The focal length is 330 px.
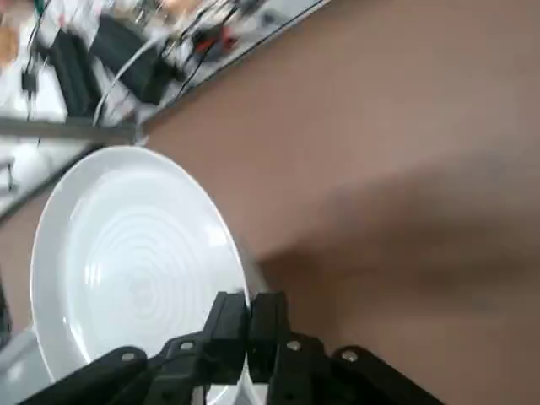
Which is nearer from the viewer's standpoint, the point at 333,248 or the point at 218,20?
the point at 333,248

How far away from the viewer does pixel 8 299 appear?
1248mm

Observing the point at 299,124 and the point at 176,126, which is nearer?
the point at 299,124

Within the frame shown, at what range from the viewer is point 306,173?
0.572 meters

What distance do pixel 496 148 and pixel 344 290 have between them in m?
0.308

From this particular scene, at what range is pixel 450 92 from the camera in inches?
17.20

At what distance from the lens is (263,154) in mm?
619

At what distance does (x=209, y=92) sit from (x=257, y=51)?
13.7 cm

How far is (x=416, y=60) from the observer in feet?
1.496

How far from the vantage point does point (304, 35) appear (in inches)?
21.45

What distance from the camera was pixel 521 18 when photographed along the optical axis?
1.277 ft

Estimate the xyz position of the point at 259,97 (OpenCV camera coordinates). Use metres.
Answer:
(-0.025, -0.203, 0.609)

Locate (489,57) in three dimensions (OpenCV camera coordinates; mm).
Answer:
(275, -188, 409)

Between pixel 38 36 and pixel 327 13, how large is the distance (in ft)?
2.863

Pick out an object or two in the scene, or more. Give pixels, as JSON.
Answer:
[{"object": "white plate", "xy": [136, 274]}]

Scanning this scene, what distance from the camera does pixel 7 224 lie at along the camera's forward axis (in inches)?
46.90

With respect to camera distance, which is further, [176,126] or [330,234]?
[176,126]

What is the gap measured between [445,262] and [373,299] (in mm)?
128
